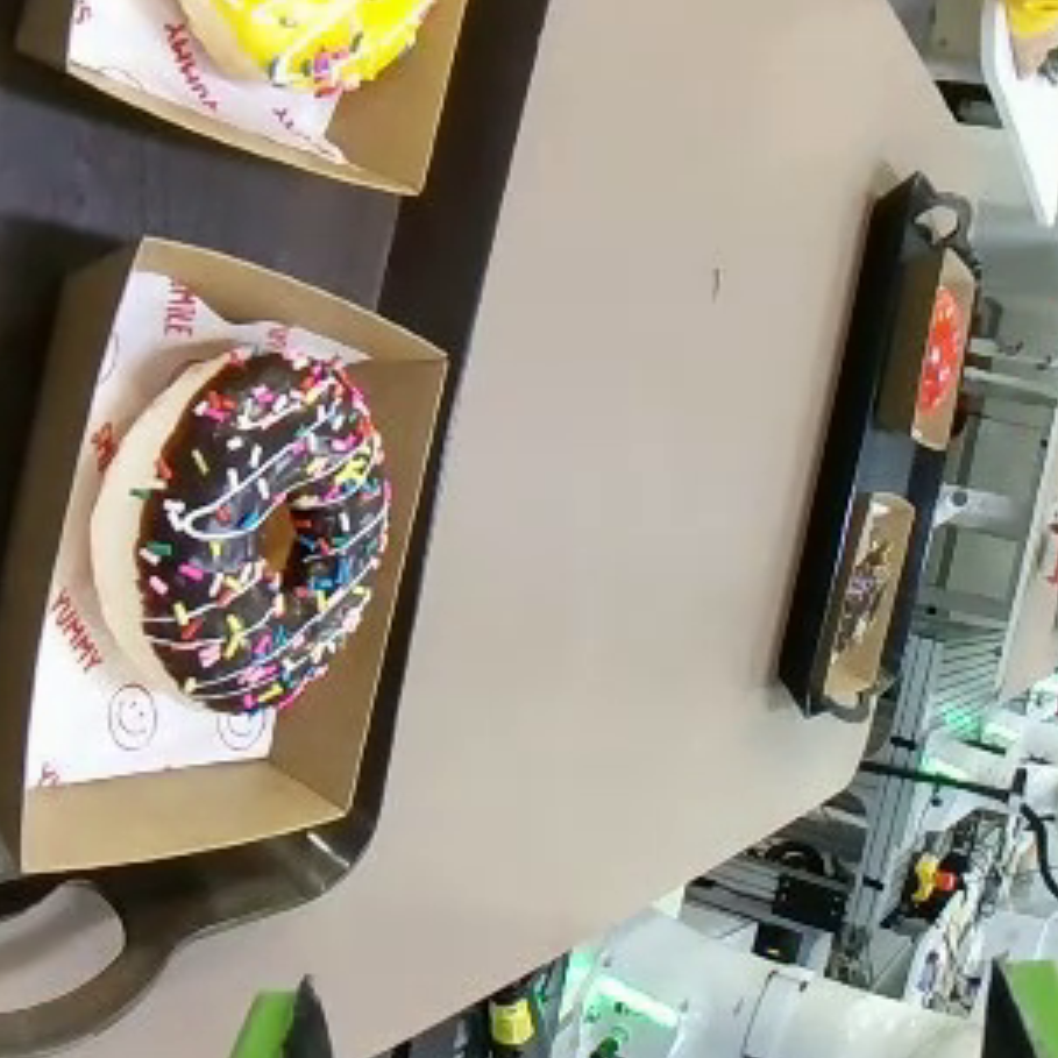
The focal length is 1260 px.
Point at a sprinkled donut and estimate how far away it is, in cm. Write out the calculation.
Position in the image: (256, 532)
Edges: (211, 710), (266, 355)
Span in pixels = √((266 − 211)² + (710 − 355)²) = 359 px
Actual span ≈ 8.9 cm
Distance from the camera = focal length × actual span / span in pixels = 1260 × 8.9 / 359 = 31.2 cm
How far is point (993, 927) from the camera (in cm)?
293.6
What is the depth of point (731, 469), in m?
0.691
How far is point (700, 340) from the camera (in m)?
0.614
